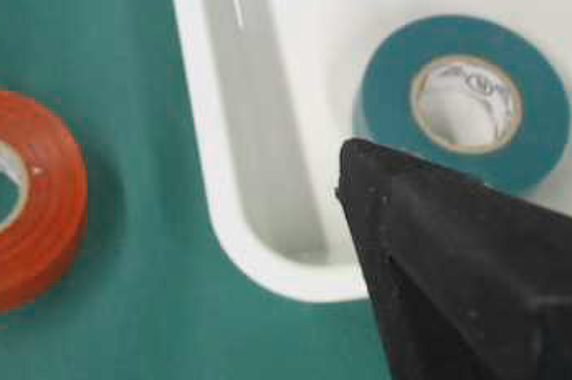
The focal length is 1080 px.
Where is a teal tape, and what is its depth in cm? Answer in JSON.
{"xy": [521, 96], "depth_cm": 36.0}
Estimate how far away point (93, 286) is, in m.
0.347
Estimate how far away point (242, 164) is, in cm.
32.9
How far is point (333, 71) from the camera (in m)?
0.385
